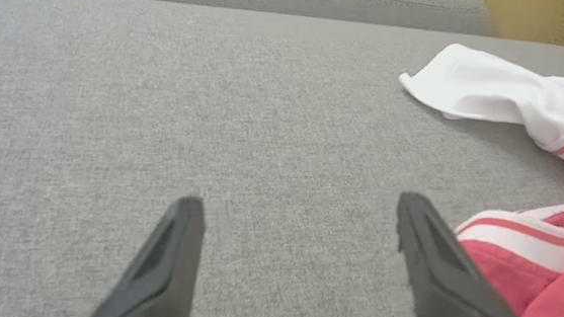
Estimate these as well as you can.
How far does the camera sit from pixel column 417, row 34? Pixel column 417, row 34 sits about 400 millimeters away.
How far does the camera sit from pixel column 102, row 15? Pixel column 102, row 15 sits about 324 millimeters away.
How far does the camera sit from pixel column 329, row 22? Pixel column 329, row 22 sits about 380 millimeters away.
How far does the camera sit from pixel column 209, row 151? Pixel column 209, row 151 sits about 223 millimeters away.
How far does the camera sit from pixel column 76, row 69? Pixel column 76, row 69 sits about 258 millimeters away.
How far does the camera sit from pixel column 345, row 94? Pixel column 345, row 94 sits about 283 millimeters away.
